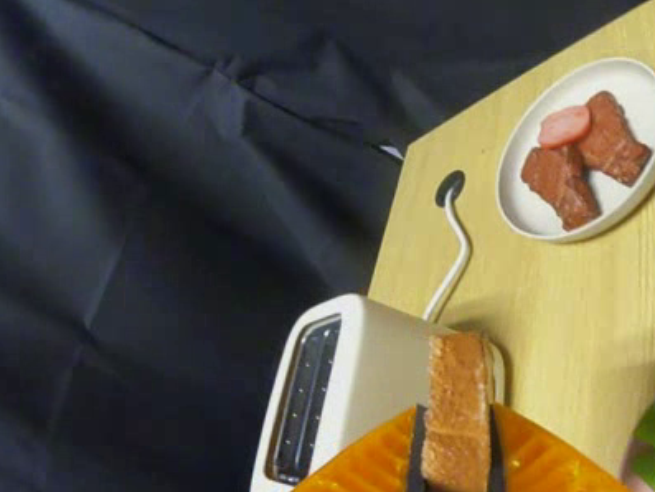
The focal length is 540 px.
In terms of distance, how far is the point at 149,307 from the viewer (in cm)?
98.3

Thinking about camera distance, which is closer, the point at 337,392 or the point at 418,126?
the point at 337,392

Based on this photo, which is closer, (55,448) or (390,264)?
(390,264)

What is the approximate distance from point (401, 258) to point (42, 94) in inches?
31.97

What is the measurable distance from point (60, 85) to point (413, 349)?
0.975 m

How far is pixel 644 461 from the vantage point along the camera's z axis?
247mm

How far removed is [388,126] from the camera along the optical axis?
3.525ft

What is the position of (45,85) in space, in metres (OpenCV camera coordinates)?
(-0.601, -0.344, 0.962)

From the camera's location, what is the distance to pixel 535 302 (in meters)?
0.446

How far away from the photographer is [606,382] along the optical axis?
1.112 feet

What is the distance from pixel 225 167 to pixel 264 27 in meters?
0.322

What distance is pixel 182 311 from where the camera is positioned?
1002 millimetres

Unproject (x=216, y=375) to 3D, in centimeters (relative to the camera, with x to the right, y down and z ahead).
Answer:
(-21.9, 28.2, 99.8)

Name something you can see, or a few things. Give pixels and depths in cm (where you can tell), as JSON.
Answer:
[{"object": "bread slice", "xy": [457, 408], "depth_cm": 12.5}, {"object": "toaster", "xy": [334, 392]}]

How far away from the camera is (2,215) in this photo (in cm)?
93.8

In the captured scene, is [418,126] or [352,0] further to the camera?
[418,126]

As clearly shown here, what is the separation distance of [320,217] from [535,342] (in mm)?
721

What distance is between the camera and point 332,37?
2.974 ft
